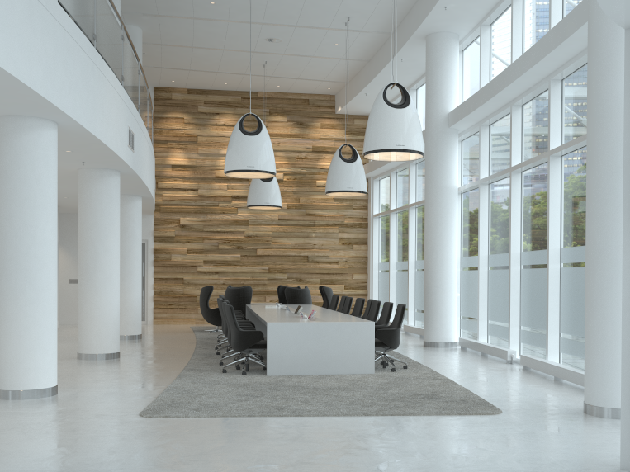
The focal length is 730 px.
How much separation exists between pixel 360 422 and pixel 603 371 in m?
2.43

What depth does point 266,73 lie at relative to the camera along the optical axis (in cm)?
1958

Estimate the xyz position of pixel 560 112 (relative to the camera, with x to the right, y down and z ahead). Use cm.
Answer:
(352, -177, 1048)

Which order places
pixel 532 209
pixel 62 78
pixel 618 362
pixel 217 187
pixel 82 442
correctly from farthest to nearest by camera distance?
pixel 217 187, pixel 532 209, pixel 62 78, pixel 618 362, pixel 82 442

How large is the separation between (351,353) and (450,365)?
202 cm

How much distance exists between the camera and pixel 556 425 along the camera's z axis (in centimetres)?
656

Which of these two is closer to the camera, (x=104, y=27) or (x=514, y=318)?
(x=104, y=27)

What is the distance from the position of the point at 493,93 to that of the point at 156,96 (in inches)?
473

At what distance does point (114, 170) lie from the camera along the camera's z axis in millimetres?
12255

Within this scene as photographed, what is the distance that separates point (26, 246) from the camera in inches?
322

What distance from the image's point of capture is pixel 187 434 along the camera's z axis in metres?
6.25

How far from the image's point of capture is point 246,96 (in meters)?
21.5

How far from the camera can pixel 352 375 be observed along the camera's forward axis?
9.87 meters

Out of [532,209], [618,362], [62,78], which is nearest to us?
[618,362]

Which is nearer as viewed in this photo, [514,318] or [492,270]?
[514,318]

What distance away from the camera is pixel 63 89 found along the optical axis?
807cm

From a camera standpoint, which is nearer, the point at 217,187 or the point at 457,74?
the point at 457,74

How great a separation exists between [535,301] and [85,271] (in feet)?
23.6

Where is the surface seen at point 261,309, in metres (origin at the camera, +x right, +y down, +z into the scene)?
(-1.04, 1.42, 14.21)

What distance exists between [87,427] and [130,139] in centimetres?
637

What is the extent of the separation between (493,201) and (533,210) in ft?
6.31

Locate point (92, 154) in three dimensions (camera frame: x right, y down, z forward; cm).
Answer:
(-318, -115, 1080)

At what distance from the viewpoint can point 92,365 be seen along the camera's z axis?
11144 mm
